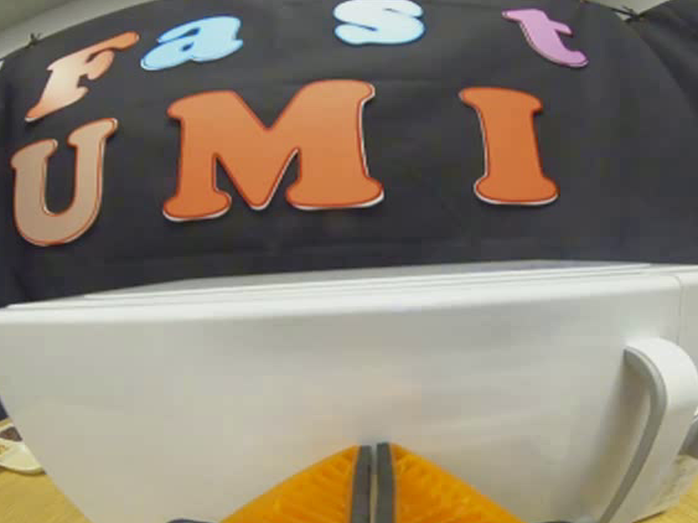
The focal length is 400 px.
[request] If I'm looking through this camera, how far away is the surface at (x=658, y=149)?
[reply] Its depth is about 61.8 cm.
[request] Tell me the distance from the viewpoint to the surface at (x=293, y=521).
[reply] Depth: 8.5 cm.
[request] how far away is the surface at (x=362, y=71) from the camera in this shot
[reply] It's roughly 65.5 cm from the lens.
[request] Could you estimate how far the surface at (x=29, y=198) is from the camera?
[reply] It's roughly 68.9 cm from the lens.
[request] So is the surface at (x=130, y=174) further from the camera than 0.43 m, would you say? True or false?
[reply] True
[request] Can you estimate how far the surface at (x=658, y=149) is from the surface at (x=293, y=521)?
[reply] Just about 92.6 cm.
